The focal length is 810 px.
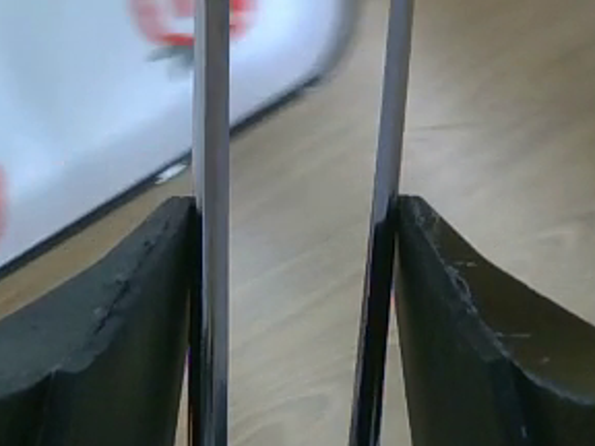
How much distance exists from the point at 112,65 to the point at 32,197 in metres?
0.061

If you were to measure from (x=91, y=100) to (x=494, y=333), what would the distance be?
0.262 metres

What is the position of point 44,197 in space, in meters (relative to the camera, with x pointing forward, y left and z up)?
(0.322, 0.100, 0.011)

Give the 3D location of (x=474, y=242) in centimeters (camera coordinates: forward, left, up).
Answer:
(36.6, -7.9, -0.8)

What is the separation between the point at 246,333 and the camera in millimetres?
353

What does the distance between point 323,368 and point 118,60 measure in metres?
0.158

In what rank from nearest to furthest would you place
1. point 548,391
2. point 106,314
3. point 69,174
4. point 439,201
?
point 548,391, point 106,314, point 69,174, point 439,201

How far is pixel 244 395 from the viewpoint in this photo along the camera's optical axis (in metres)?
0.358

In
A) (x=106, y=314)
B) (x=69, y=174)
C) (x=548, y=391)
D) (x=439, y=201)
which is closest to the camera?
(x=548, y=391)

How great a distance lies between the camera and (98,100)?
1.050 ft

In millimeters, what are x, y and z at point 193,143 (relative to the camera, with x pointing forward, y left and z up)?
(322, 42, 32)

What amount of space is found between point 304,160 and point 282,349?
8.3 centimetres

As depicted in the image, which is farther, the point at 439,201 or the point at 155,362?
the point at 439,201

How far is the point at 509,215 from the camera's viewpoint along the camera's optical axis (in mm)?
366

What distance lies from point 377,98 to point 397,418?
14.3 centimetres

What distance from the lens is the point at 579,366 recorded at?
75mm

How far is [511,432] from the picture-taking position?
0.224ft

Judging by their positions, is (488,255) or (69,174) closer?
(69,174)

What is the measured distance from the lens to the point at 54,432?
7.0cm

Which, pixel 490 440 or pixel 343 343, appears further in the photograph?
pixel 343 343

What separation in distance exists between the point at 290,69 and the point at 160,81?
5.3cm

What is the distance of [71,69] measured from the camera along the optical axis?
0.316 m

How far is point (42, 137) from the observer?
319 millimetres
